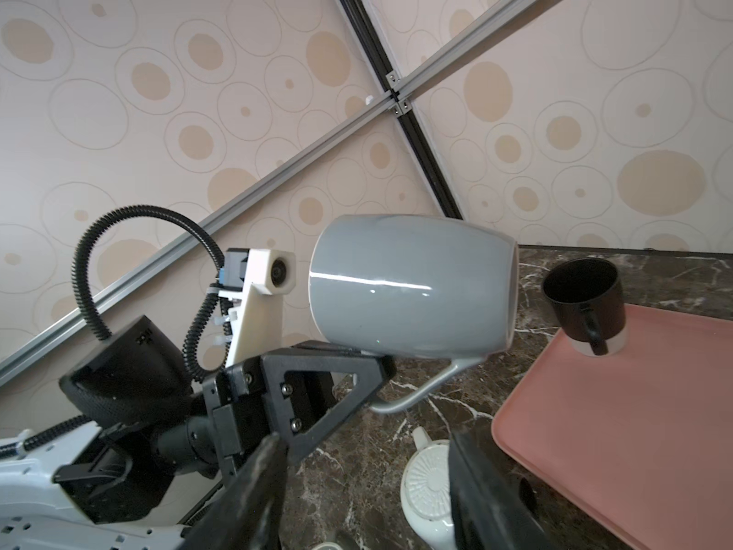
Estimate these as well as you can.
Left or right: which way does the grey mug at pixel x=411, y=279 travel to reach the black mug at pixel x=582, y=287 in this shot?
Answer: Right
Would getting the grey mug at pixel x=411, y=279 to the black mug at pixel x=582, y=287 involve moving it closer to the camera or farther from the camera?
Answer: Farther
